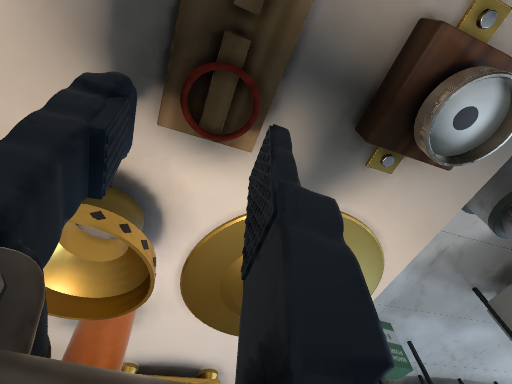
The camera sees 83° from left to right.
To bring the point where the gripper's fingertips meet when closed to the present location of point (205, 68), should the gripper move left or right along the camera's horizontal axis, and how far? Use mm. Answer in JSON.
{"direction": "left", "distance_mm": 28}

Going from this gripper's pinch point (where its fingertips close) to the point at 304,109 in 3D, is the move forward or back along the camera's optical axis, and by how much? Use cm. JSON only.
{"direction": "forward", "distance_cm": 4.7}

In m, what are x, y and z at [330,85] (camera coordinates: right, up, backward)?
(0.047, 0.067, -0.183)

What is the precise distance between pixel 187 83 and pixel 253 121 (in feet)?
0.140

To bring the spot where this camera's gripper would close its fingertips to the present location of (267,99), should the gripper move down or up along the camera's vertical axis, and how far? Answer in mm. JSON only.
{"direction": "up", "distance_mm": 37}

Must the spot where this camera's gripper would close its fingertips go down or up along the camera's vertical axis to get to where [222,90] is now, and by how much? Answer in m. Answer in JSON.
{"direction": "up", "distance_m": 0.038}

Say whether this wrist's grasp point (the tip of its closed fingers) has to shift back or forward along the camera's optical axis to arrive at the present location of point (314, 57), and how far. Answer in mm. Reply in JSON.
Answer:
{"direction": "forward", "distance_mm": 29}

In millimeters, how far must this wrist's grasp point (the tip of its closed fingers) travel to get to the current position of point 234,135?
40

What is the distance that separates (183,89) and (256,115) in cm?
4.4

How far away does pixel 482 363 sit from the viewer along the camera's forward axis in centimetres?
236.3

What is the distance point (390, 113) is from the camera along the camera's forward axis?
0.569ft

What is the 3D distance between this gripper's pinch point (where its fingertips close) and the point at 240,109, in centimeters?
5.0

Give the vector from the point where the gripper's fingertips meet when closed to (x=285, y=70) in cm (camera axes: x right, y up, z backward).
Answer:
(1.7, 5.3, -3.2)

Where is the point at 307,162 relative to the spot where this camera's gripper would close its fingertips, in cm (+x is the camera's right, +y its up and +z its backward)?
(3.7, 0.2, -7.1)

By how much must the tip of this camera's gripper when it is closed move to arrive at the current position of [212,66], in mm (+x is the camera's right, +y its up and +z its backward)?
(-24, 47, -11)

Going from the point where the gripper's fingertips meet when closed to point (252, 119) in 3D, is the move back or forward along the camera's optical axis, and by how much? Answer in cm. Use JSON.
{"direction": "forward", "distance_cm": 3.0}

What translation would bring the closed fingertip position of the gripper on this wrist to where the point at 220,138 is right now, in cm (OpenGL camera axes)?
(-2.3, 1.3, -3.5)

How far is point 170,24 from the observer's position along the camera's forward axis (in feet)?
0.512

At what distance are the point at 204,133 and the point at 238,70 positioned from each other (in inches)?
1.65

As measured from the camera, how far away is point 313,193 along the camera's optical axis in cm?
9.0
